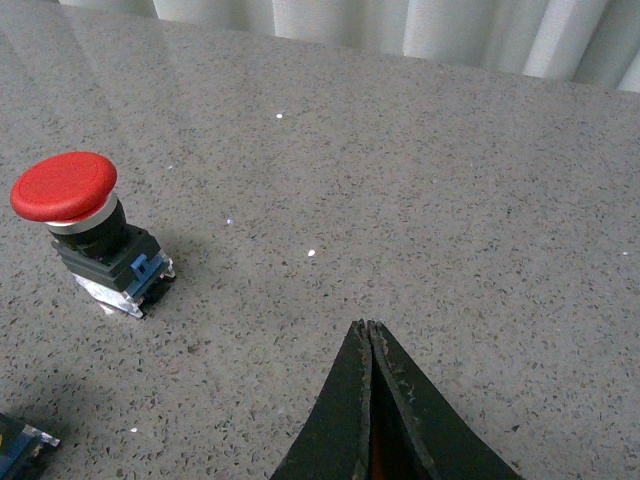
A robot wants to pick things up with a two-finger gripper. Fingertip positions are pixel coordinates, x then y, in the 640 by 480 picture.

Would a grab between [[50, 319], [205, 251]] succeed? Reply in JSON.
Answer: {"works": false, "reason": "misses"}

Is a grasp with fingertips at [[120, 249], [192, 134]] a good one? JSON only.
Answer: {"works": false, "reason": "finger_hits_object"}

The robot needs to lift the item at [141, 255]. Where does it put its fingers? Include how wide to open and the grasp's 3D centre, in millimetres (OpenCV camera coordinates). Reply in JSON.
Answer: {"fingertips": [[24, 268], [159, 198]], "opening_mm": 61, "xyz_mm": [-98, -6, 174]}

